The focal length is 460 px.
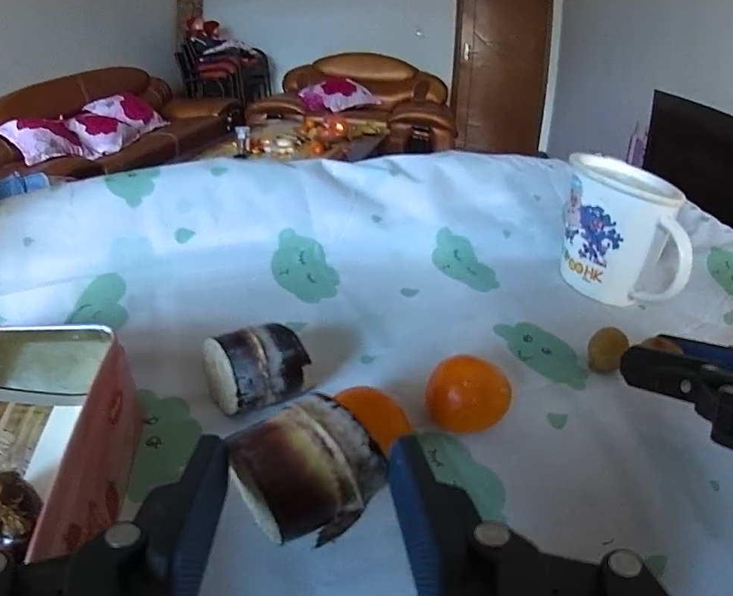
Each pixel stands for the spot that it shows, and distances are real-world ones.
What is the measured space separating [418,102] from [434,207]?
338.3 centimetres

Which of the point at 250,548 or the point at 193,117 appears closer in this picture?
the point at 250,548

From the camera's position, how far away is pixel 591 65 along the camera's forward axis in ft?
9.648

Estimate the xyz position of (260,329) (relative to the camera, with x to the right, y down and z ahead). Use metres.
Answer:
(-0.048, 0.014, 0.205)

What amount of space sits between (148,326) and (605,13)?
12.119 feet

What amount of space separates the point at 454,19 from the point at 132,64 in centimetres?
281.4

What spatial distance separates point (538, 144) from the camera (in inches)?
160.44

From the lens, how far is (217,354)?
0.195 m

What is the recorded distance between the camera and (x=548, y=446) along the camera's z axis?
20.1 centimetres

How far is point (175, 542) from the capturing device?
69mm

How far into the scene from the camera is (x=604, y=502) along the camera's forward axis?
173 mm

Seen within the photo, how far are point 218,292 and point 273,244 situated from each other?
0.057 meters

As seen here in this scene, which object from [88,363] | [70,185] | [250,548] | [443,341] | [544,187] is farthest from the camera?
[544,187]

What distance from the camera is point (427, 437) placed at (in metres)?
0.202

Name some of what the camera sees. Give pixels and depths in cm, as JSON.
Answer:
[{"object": "open tin box", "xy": [13, 336], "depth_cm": 16.9}]

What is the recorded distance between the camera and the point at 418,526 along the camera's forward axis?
8.5cm

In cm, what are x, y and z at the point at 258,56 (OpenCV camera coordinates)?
(-90.6, -220.3, 367.2)

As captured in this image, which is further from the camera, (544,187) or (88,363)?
(544,187)
